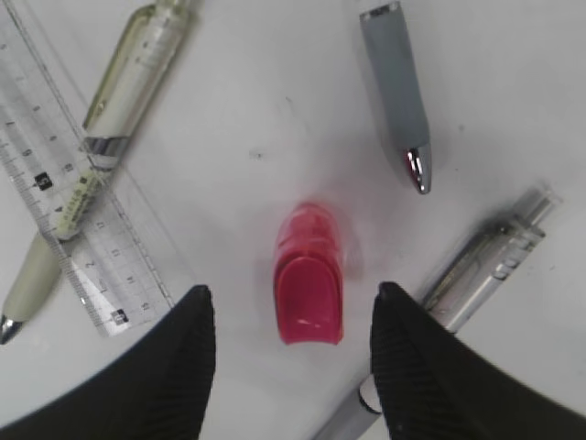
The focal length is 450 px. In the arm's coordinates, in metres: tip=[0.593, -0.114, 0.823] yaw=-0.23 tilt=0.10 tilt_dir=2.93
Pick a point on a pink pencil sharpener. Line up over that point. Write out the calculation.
Pink pencil sharpener: at (310, 276)
Where the gripper would land: (290, 294)
Error right in the picture ~ 0.006 m
Error up in the picture ~ 0.005 m
Picture right, in the arm's axes = (cos(yaw), sin(yaw)) = (cos(-0.23), sin(-0.23)) = (0.974, -0.228)
Picture up, in the arm's axes = (-sin(yaw), cos(yaw)) = (0.228, 0.974)
Move = error right * picture right + error up * picture up = 0.006 * (0.974, -0.228) + 0.005 * (0.228, 0.974) = (0.007, 0.004) m
Goal = tip + move = (0.593, -0.114) + (0.007, 0.004) = (0.600, -0.110) m
Distance to move = sqrt(0.007**2 + 0.004**2) = 0.008 m
Lined up before the move (within 0.02 m)? 0.008 < 0.02, so yes
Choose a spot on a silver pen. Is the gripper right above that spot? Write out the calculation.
Silver pen: at (485, 258)
Where the gripper would land: (290, 294)
Error right in the picture ~ 0.060 m
Error up in the picture ~ -0.002 m
Picture right, in the arm's axes = (cos(yaw), sin(yaw)) = (cos(-0.23), sin(-0.23)) = (0.974, -0.228)
Picture up, in the arm's axes = (-sin(yaw), cos(yaw)) = (0.228, 0.974)
Move = error right * picture right + error up * picture up = 0.060 * (0.974, -0.228) + (-0.002) * (0.228, 0.974) = (0.058, -0.016) m
Goal = tip + move = (0.593, -0.114) + (0.058, -0.016) = (0.651, -0.130) m
Distance to move = sqrt(0.058**2 + (-0.016)**2) = 0.060 m
Lined up (within 0.02 m)? 0.060 >= 0.02, so no
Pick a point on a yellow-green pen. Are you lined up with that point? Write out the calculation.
Yellow-green pen: at (129, 82)
Where the gripper would land: (290, 294)
Error right in the picture ~ -0.051 m
Error up in the picture ~ 0.050 m
Picture right, in the arm's axes = (cos(yaw), sin(yaw)) = (cos(-0.23), sin(-0.23)) = (0.974, -0.228)
Picture up, in the arm's axes = (-sin(yaw), cos(yaw)) = (0.228, 0.974)
Move = error right * picture right + error up * picture up = -0.051 * (0.974, -0.228) + 0.050 * (0.228, 0.974) = (-0.038, 0.060) m
Goal = tip + move = (0.593, -0.114) + (-0.038, 0.060) = (0.555, -0.054) m
Distance to move = sqrt((-0.038)**2 + 0.060**2) = 0.071 m
Lined up (within 0.02 m)? 0.071 >= 0.02, so no
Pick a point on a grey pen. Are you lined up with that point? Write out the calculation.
Grey pen: at (398, 82)
Where the gripper would land: (290, 294)
Error right in the picture ~ 0.028 m
Error up in the picture ~ 0.052 m
Picture right, in the arm's axes = (cos(yaw), sin(yaw)) = (cos(-0.23), sin(-0.23)) = (0.974, -0.228)
Picture up, in the arm's axes = (-sin(yaw), cos(yaw)) = (0.228, 0.974)
Move = error right * picture right + error up * picture up = 0.028 * (0.974, -0.228) + 0.052 * (0.228, 0.974) = (0.039, 0.044) m
Goal = tip + move = (0.593, -0.114) + (0.039, 0.044) = (0.632, -0.070) m
Distance to move = sqrt(0.039**2 + 0.044**2) = 0.059 m
Lined up (within 0.02 m)? 0.059 >= 0.02, so no
